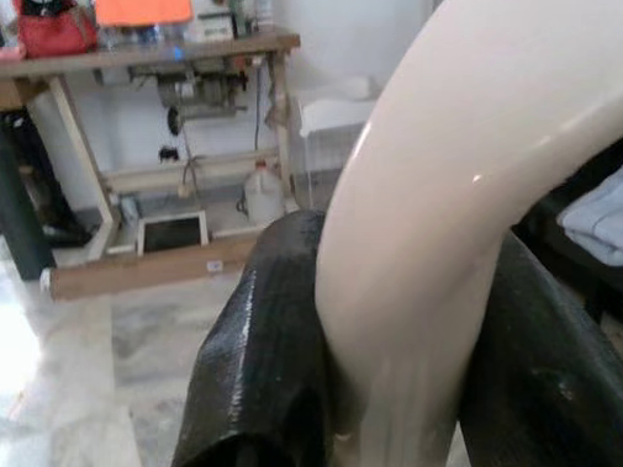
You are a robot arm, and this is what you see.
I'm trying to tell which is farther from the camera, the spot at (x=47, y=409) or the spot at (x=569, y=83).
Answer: The more distant is the spot at (x=47, y=409).
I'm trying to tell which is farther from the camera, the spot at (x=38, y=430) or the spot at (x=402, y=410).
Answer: The more distant is the spot at (x=38, y=430).
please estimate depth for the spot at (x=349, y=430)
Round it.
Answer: Looks like 7 cm.
